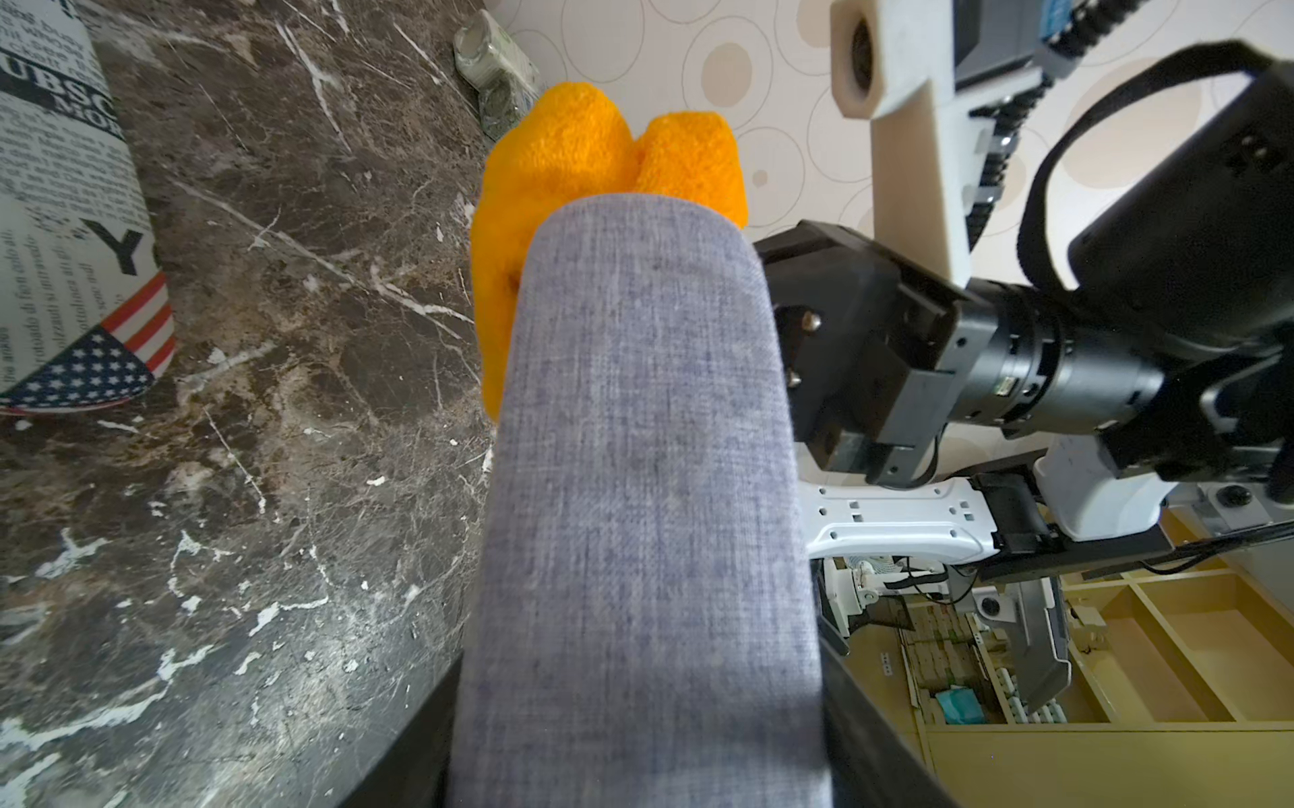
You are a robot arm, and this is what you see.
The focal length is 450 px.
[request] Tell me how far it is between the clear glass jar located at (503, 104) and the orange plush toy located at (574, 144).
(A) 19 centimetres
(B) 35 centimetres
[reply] B
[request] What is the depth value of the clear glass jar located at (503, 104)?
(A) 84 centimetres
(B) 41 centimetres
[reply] B
